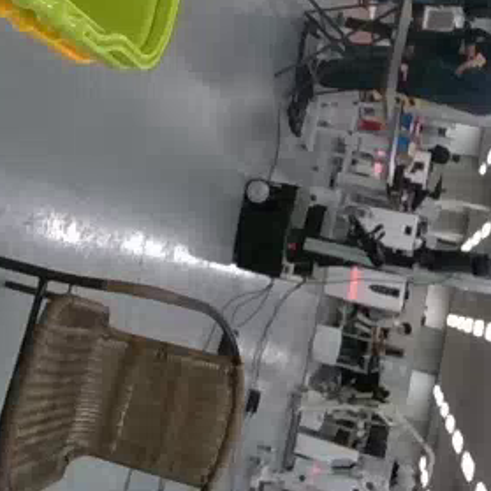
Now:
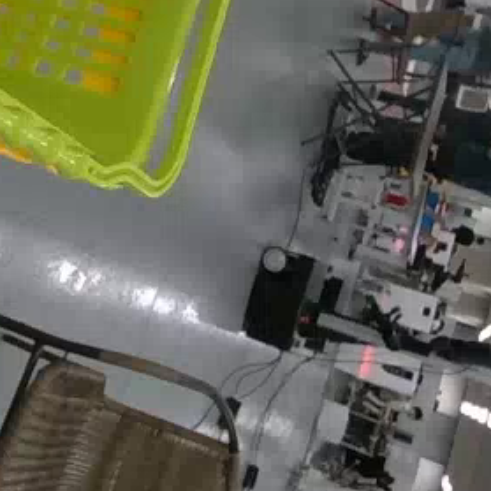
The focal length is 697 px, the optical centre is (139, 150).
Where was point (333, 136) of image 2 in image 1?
[305, 65]
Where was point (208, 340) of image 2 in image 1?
[201, 275]
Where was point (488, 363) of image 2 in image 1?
[468, 269]
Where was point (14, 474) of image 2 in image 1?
[34, 403]
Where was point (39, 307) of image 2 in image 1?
[37, 253]
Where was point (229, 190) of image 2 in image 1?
[209, 127]
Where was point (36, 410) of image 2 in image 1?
[48, 341]
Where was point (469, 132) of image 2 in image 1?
[436, 51]
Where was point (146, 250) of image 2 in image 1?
[134, 191]
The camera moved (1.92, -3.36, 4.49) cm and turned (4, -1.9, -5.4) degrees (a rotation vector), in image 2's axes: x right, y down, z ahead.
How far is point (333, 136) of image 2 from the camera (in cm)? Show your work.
Match in image 1: (305, 65)
Lens distortion: small
Without the rotation = (305, 65) rotated by (-4, 1.9, 5.4) degrees = (334, 131)
Disparity in y = 131 − 136 = -5 px, too small to triangulate
Depth by eye ≈ 506.1 cm
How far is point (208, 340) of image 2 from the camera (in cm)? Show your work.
Match in image 1: (201, 275)
Lens distortion: small
Without the rotation = (201, 275) rotated by (-4, 1.9, 5.4) degrees = (211, 333)
Disparity in y = 333 − 340 = -7 px, too small to triangulate
Depth by eye ≈ 373.5 cm
